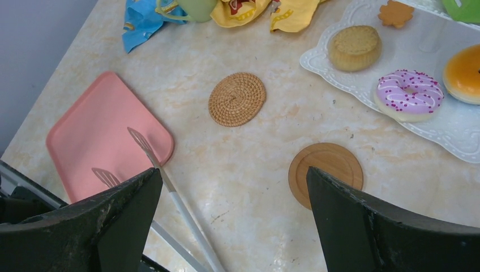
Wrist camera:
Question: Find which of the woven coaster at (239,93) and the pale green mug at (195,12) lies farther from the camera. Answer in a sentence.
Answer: In this photo, of the woven coaster at (239,93) and the pale green mug at (195,12), the more distant one is the pale green mug.

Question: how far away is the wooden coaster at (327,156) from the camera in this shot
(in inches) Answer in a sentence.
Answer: Looking through the camera, the wooden coaster at (327,156) is about 12.4 in away.

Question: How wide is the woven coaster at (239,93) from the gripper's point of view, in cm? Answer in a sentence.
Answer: The woven coaster at (239,93) has a width of 9.9 cm.

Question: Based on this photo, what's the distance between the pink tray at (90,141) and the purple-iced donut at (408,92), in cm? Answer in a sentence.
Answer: Going straight from the pink tray at (90,141) to the purple-iced donut at (408,92) covers 55.2 cm.

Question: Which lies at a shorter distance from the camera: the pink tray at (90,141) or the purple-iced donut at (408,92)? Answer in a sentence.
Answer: Depth-wise, of the pink tray at (90,141) and the purple-iced donut at (408,92), the nearer is the purple-iced donut.

